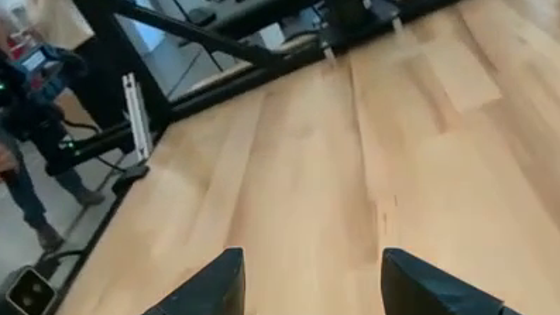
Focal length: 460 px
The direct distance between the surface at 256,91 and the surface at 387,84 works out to 10.2 inches.
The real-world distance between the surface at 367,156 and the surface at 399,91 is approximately 4.8 inches.
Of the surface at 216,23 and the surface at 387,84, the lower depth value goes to the surface at 387,84.
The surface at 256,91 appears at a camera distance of 29.5 inches.
